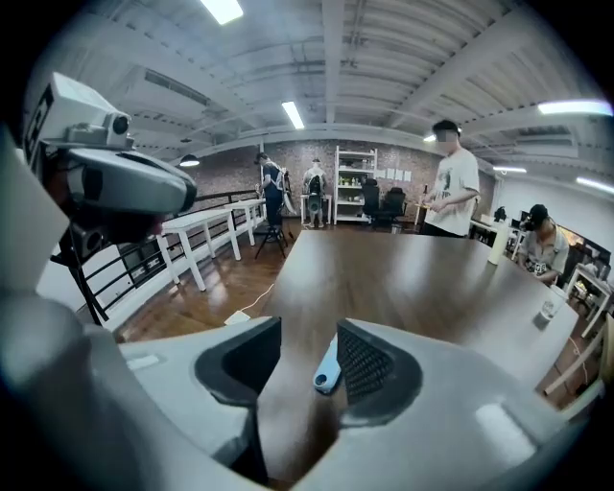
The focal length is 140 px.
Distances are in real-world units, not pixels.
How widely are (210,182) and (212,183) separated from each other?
8.7 cm

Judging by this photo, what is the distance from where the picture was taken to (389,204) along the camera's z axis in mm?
3455

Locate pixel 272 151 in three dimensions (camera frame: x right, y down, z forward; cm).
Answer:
(-100.3, -269.4, 365.8)

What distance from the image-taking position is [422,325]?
0.222 metres

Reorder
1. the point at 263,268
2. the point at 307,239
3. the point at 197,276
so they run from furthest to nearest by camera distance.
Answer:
the point at 263,268, the point at 197,276, the point at 307,239

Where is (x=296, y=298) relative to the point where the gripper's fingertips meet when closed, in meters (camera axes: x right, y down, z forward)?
(-0.018, 0.066, 0.212)

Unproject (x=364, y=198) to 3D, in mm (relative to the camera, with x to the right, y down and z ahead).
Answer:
(1411, -1217, 3426)

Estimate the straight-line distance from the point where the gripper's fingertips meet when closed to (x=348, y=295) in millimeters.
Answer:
248

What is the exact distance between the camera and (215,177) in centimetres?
403.8

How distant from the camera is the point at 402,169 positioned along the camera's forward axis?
3.512 metres

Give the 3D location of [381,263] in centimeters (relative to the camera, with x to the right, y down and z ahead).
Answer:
(24.5, 5.7, 45.4)

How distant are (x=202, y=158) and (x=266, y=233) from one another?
4.498 meters

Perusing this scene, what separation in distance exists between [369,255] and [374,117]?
4303mm

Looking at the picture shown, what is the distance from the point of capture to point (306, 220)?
417.9 centimetres

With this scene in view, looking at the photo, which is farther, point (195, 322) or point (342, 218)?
point (342, 218)

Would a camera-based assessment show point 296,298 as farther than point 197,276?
No

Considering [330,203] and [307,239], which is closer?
[307,239]

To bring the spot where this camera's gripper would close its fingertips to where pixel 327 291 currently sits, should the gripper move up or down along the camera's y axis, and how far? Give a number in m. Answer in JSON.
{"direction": "down", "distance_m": 0.056}

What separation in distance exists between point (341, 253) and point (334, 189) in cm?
376.9

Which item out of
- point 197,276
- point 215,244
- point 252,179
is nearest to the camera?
point 197,276

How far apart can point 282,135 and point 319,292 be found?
14.666 ft

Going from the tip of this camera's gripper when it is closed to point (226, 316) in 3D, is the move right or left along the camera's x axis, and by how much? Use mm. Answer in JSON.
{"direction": "left", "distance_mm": 700}

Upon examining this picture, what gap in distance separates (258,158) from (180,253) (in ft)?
6.557

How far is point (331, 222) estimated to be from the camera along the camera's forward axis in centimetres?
402.1

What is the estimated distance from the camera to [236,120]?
2800 millimetres

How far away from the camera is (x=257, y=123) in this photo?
2954mm

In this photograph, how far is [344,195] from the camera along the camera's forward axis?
12.696 ft
